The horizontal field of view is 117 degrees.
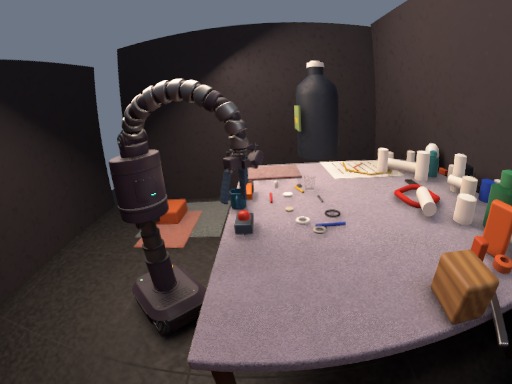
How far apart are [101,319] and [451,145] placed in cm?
300.4

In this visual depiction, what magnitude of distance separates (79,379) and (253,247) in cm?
133.3

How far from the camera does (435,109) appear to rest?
1746 millimetres

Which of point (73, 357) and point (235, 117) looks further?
point (73, 357)

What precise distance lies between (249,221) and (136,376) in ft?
3.595

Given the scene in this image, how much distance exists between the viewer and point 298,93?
7.312 ft

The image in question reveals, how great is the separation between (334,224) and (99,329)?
1652 millimetres

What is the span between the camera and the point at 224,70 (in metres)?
3.025

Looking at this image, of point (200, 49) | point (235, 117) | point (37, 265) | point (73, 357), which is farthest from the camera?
point (200, 49)

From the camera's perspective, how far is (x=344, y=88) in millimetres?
3050

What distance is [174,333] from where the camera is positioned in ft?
4.447

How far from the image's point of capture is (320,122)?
7.162 ft

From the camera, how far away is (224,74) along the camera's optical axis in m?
3.043

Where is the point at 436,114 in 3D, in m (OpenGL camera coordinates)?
(1.587, 0.681, -1.745)

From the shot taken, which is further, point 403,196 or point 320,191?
point 320,191

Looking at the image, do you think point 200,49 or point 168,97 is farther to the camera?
point 200,49

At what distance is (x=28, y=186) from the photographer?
1.861 meters

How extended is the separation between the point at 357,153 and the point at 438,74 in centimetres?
181.7

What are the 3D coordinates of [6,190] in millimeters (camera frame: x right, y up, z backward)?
(-2376, 14, -1556)

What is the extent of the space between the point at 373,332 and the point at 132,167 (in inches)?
46.93

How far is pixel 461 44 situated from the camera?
3.946 feet

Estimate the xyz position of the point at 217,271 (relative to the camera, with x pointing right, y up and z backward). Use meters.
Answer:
(-0.135, -0.279, -0.846)

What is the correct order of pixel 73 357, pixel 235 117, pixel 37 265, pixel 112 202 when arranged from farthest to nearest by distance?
pixel 112 202
pixel 37 265
pixel 73 357
pixel 235 117
